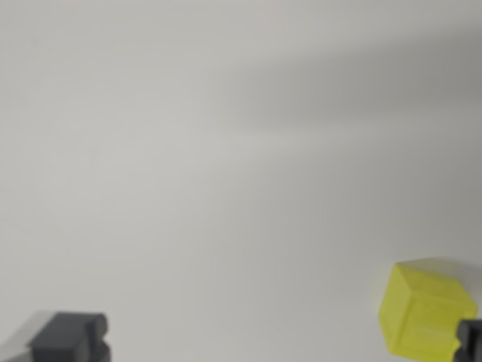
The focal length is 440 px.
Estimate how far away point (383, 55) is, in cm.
33.7
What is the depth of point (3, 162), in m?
0.368
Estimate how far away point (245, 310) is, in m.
0.398
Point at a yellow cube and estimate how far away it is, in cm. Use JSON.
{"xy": [424, 304], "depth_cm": 33.4}
